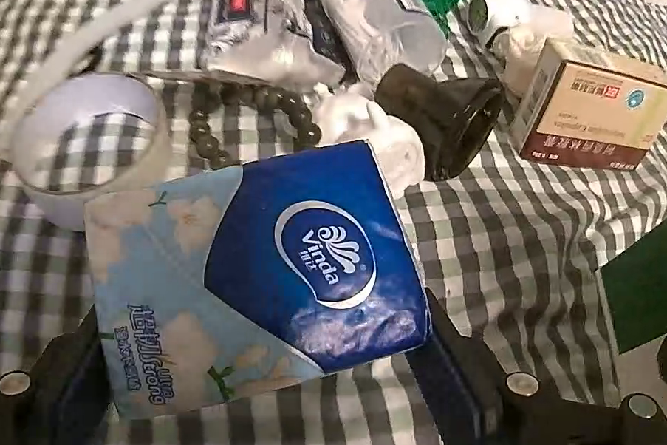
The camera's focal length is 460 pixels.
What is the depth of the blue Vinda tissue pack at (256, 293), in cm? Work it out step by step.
True size ≈ 4.9 cm
Opposite edges: (227, 168), (279, 388)
Apparent size = √((279 - 227)² + (388 - 168)²) = 226 px
Distance from the camera = focal length × true size / apparent size = 460 × 4.9 / 226 = 10.0 cm
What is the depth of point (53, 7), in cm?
31.5
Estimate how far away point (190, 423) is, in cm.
14.8
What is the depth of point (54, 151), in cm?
23.2
